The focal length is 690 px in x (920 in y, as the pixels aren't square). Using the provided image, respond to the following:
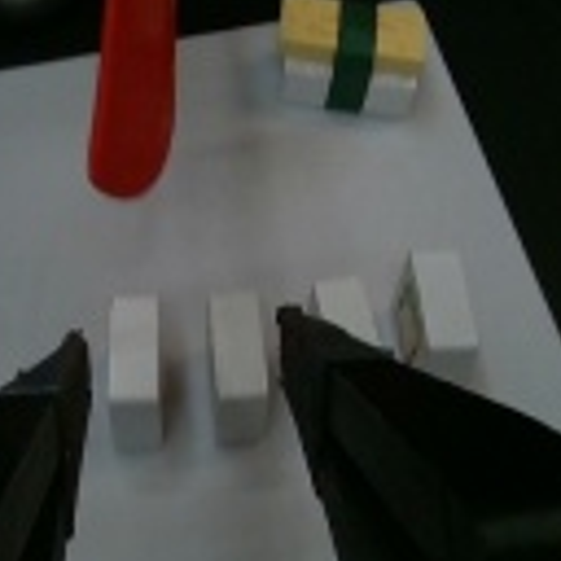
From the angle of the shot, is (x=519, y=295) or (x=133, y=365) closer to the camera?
(x=133, y=365)

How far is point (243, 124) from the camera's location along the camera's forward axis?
1.258 ft

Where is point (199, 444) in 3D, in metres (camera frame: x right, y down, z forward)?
(-0.036, 0.055, 0.305)

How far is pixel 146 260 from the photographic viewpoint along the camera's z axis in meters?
0.34

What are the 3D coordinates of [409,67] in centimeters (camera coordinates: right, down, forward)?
(6.7, -8.4, 37.3)

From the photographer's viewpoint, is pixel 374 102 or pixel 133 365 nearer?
pixel 133 365

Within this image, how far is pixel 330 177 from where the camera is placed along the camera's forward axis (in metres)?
0.38

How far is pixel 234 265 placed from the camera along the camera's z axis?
13.59 inches

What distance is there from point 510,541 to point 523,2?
16.59 inches

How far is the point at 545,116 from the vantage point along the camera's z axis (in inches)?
16.19

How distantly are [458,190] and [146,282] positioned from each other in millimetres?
169

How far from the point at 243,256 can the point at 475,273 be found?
116 mm

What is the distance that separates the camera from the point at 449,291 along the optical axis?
1.021 feet

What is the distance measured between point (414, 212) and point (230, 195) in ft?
0.31

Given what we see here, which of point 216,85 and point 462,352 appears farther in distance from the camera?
point 216,85

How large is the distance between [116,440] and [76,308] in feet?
0.19

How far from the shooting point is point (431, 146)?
39.2 centimetres

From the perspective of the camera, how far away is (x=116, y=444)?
0.29 meters

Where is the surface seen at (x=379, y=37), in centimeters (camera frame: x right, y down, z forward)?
(5.1, -9.6, 36.9)

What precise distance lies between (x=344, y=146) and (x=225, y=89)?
7.1 cm

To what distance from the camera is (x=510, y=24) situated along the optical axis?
441mm
